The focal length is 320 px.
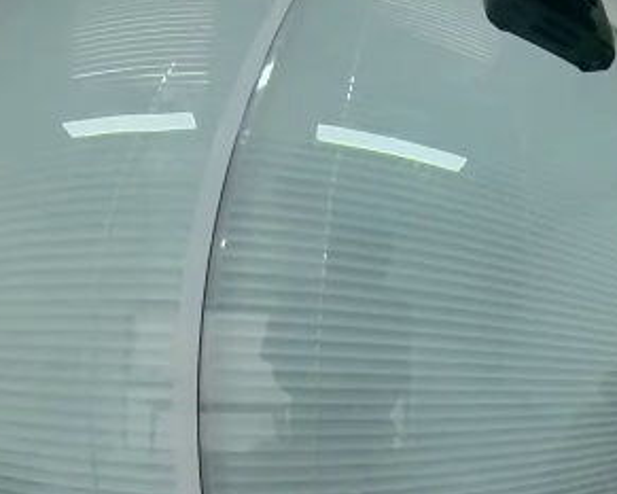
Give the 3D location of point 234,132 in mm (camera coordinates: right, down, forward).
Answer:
(-118, -177, 546)

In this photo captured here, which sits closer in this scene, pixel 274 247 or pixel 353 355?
pixel 353 355

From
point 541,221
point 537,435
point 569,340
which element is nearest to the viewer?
point 537,435

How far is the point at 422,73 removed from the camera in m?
0.61

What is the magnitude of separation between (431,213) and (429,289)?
0.419ft

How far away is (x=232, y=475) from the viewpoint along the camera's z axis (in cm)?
37.8

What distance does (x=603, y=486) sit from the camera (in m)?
0.31

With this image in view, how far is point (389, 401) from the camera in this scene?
15.89 inches

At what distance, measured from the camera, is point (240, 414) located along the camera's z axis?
1.336 feet

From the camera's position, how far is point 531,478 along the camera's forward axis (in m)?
0.34

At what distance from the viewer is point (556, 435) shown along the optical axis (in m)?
0.36

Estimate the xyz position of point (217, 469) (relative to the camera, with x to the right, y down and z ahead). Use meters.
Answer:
(-0.145, 0.278, 0.382)

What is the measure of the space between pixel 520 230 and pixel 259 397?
1.657ft

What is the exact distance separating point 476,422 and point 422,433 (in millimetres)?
91

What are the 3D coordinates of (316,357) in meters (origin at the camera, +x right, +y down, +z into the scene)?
(0.006, 0.147, 0.431)

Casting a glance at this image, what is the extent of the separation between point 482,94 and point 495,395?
591 millimetres

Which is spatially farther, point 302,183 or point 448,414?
point 302,183

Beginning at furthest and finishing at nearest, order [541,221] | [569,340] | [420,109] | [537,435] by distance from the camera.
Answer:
[420,109], [541,221], [569,340], [537,435]

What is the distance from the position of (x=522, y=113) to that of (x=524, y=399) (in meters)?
0.59

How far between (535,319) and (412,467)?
329 mm

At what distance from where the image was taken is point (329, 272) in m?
0.47

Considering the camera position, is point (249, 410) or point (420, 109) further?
point (420, 109)

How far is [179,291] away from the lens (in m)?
0.46
